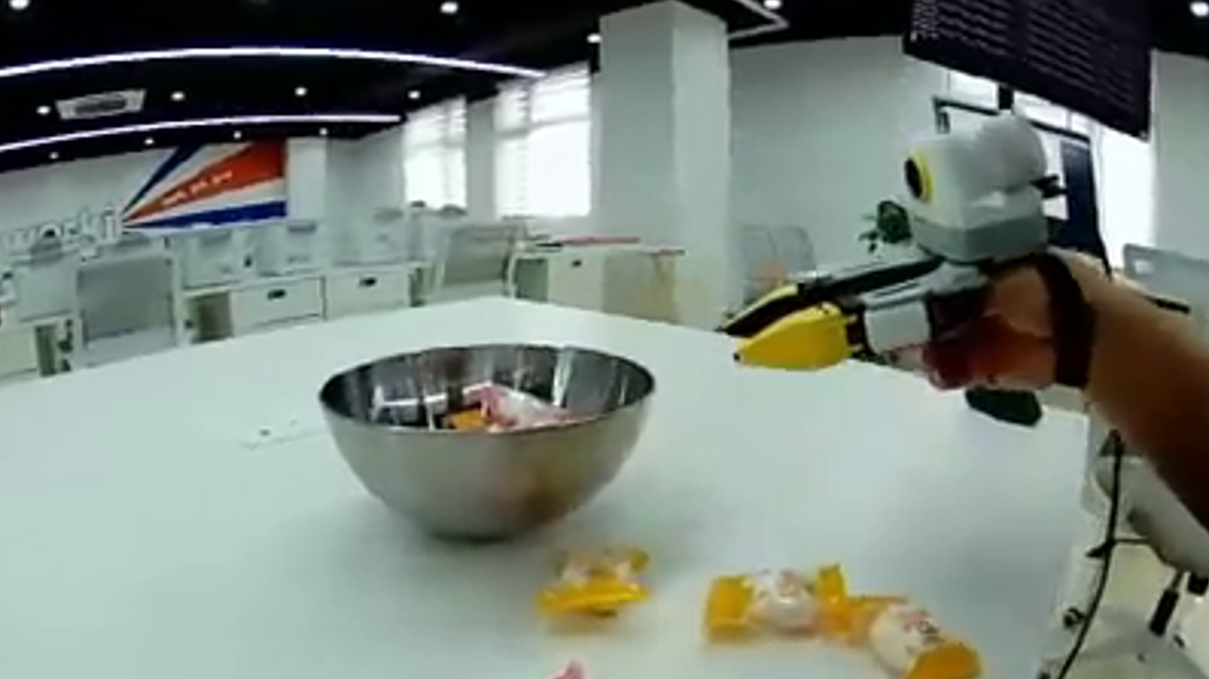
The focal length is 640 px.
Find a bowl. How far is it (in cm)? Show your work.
Position in the image: (458, 482)
Edge pixels: (336, 443), (634, 443)
Span in pixels = 634 - 336 = 298 px
Physical span ≈ 15.6 cm
Distance = focal length × physical span / span in pixels = 640 × 15.6 / 298 = 33.5 cm
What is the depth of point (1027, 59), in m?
0.635
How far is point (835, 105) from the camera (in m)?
4.268
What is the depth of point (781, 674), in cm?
25.1
